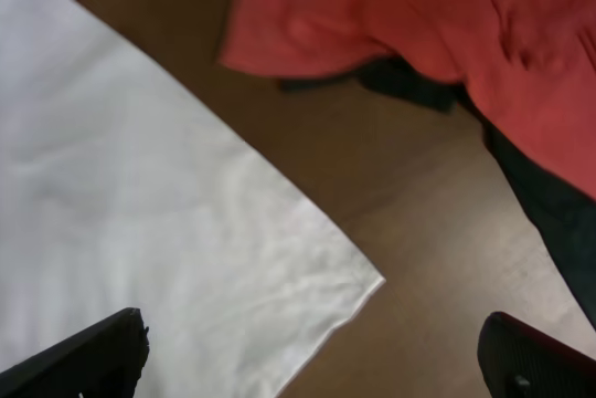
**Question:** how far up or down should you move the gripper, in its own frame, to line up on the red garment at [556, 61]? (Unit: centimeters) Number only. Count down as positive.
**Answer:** -5.1

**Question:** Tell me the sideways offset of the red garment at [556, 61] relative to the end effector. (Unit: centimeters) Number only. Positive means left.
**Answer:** -21.1

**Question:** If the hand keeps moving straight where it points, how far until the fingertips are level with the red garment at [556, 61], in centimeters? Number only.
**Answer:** 26.0

